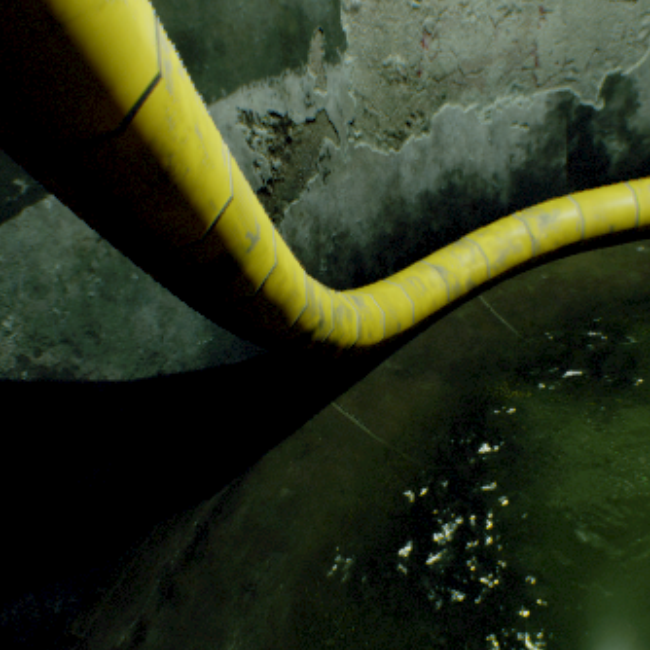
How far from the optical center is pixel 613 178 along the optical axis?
17.2 feet

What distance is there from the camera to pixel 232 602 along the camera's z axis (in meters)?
2.99

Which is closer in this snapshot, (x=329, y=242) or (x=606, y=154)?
(x=329, y=242)

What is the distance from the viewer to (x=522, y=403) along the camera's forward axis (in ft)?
13.5

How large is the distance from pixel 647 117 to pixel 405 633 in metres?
4.38

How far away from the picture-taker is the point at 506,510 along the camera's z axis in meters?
3.53

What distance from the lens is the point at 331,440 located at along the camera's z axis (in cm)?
389

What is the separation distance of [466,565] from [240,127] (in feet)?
8.71

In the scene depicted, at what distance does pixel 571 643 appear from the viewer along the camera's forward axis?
9.10ft

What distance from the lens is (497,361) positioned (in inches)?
177

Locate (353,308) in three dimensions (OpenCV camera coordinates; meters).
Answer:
(0.17, -0.08, 3.54)

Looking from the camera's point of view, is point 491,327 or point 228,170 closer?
point 228,170

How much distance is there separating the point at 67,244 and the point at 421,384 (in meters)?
2.53

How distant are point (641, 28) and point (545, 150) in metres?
1.05

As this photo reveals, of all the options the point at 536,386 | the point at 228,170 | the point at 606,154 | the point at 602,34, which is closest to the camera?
the point at 228,170

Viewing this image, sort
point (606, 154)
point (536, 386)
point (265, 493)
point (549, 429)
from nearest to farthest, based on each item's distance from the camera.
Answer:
point (265, 493) < point (549, 429) < point (536, 386) < point (606, 154)

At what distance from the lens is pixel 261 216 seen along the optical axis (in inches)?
82.6

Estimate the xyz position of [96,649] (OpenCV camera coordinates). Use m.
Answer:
(-0.97, 1.39, 2.62)

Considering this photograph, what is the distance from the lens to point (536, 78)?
476 centimetres

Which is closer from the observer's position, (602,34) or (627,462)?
(627,462)

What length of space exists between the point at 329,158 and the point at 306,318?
176 centimetres

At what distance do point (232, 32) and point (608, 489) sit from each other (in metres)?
3.27

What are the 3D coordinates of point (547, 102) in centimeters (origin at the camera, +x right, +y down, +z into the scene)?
(173, -170, 486)
